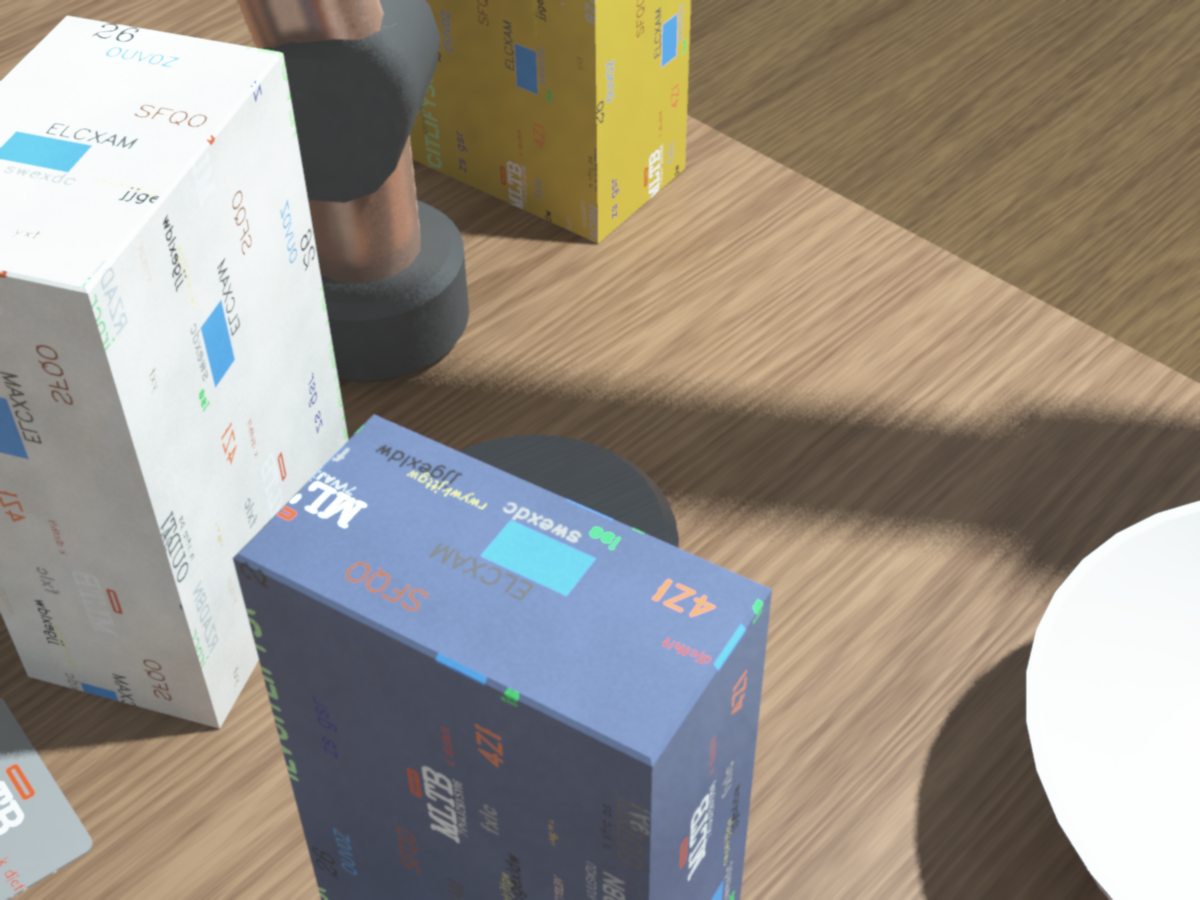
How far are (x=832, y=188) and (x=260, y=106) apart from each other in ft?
4.89

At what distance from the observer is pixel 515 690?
25.4 cm

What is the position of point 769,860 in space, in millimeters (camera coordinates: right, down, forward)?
(45, 108, 433)

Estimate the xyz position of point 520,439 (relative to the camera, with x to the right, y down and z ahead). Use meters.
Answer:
(-0.024, -0.003, 0.493)

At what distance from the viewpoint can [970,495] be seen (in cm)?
52.3

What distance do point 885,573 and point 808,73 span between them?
1.59 m

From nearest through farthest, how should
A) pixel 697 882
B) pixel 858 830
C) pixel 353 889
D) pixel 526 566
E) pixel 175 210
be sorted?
pixel 526 566
pixel 697 882
pixel 353 889
pixel 175 210
pixel 858 830

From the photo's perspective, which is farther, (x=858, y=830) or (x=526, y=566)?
(x=858, y=830)

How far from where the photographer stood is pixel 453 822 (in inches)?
11.59

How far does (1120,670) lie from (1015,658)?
1.39 inches

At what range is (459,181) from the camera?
25.24 inches

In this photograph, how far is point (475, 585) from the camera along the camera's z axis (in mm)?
268

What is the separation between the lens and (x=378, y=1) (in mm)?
495

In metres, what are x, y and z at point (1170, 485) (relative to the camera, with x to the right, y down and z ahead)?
(0.182, 0.011, 0.525)

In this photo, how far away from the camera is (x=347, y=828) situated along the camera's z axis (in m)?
0.32

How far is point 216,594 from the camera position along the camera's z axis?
0.44m

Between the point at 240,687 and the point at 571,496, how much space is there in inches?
4.30

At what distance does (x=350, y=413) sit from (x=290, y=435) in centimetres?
8.5

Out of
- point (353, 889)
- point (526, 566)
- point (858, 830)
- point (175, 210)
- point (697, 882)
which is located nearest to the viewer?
point (526, 566)

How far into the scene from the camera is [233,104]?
0.40 m

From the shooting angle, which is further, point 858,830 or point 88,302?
point 858,830

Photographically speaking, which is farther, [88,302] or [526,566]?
[88,302]

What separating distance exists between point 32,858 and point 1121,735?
29.2cm
